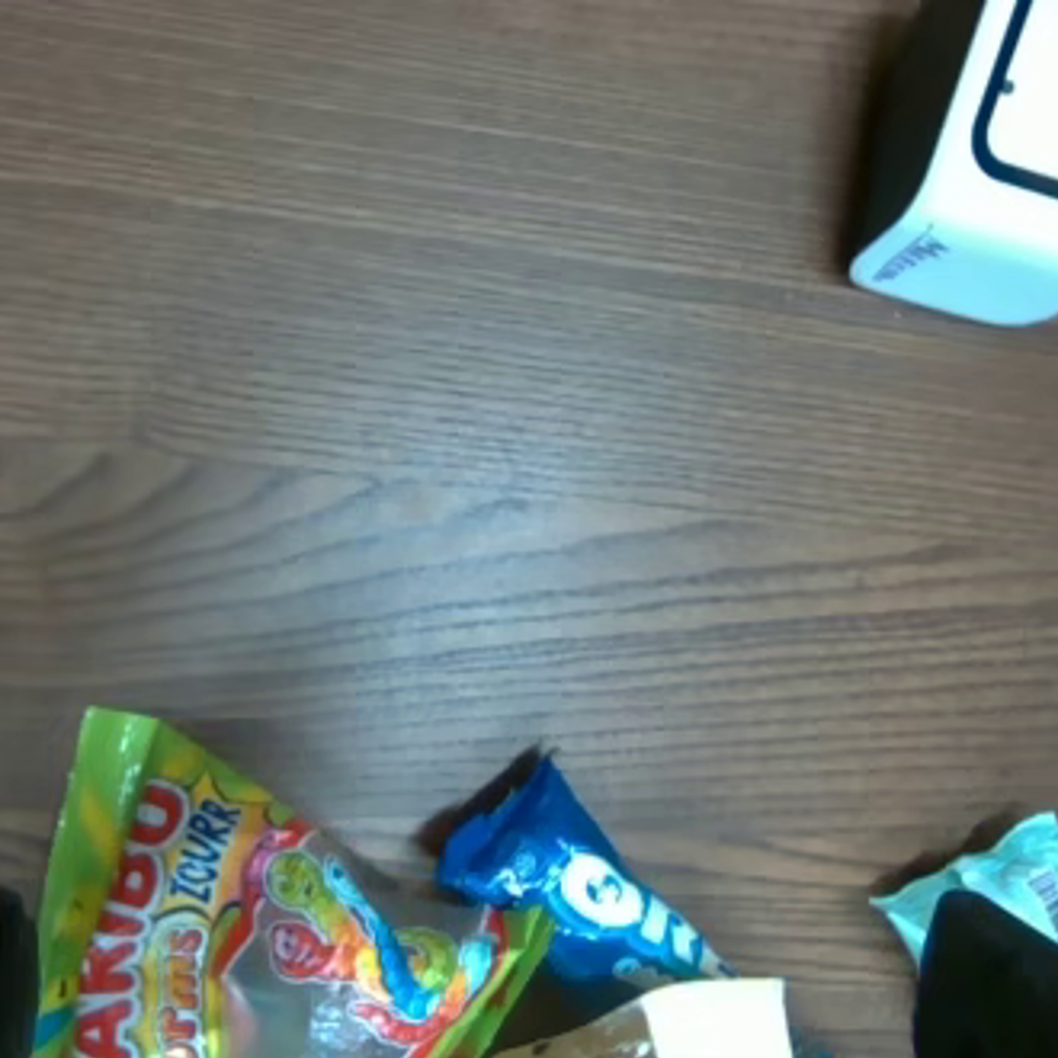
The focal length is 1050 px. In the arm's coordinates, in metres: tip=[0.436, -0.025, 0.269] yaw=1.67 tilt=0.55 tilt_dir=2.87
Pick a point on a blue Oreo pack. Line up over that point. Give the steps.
Blue Oreo pack: pixel (527, 854)
Where the gripper would land: (291, 716)
Error right in the image ≈ 0.077 m
Error up in the image ≈ -0.044 m
Image right, in the arm's axes = (cos(yaw), sin(yaw)) = (cos(1.67), sin(1.67)) = (-0.099, 0.995)
Image up, in the arm's axes = (-sin(yaw), cos(yaw)) = (-0.995, -0.099)
Move = error right * image right + error up * image up = 0.077 * (-0.099, 0.995) + (-0.044) * (-0.995, -0.099) = (0.036, 0.081) m
New position = tip + move = (0.436, -0.025) + (0.036, 0.081) = (0.472, 0.056) m
Length of the move = sqrt(0.036^2 + 0.081^2) = 0.089 m
Lined up before the move (within 0.02 m)? 0.089 >= 0.02, so no
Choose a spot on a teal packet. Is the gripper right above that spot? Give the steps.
Teal packet: pixel (1024, 870)
Where the gripper would land: (291, 716)
Error right in the image ≈ 0.287 m
Error up in the image ≈ -0.063 m
Image right, in the arm's axes = (cos(yaw), sin(yaw)) = (cos(1.67), sin(1.67)) = (-0.099, 0.995)
Image up, in the arm's axes = (-sin(yaw), cos(yaw)) = (-0.995, -0.099)
Move = error right * image right + error up * image up = 0.287 * (-0.099, 0.995) + (-0.063) * (-0.995, -0.099) = (0.034, 0.292) m
New position = tip + move = (0.436, -0.025) + (0.034, 0.292) = (0.470, 0.267) m
Length of the move = sqrt(0.034^2 + 0.292^2) = 0.294 m
Lined up (within 0.02 m)? 0.294 >= 0.02, so no
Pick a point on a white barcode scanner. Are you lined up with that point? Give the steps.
White barcode scanner: pixel (1046, 91)
Where the gripper would land: (291, 716)
Error right in the image ≈ 0.244 m
Error up in the image ≈ 0.214 m
Image right, in the arm's axes = (cos(yaw), sin(yaw)) = (cos(1.67), sin(1.67)) = (-0.099, 0.995)
Image up, in the arm's axes = (-sin(yaw), cos(yaw)) = (-0.995, -0.099)
Move = error right * image right + error up * image up = 0.244 * (-0.099, 0.995) + 0.214 * (-0.995, -0.099) = (-0.237, 0.222) m
New position = tip + move = (0.436, -0.025) + (-0.237, 0.222) = (0.199, 0.197) m
Length of the move = sqrt((-0.237)^2 + 0.222^2) = 0.325 m
Lined up (within 0.02 m)? 0.325 >= 0.02, so no
